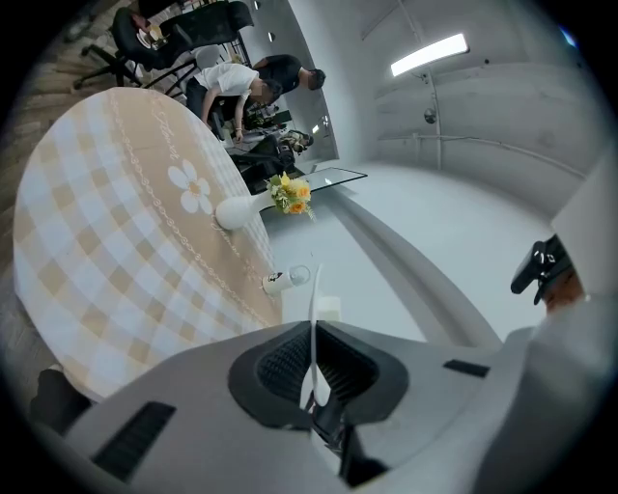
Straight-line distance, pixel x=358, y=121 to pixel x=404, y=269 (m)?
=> 3.27 m
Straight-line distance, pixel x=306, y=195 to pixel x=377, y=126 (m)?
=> 3.54 m
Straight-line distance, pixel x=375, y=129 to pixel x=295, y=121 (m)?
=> 2.23 m
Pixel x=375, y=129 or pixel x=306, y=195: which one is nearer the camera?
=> pixel x=306, y=195
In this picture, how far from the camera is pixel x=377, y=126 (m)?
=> 2.47 m
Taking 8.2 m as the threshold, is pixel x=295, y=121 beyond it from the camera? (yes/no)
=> no
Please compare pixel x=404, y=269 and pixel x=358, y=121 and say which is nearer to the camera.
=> pixel x=404, y=269
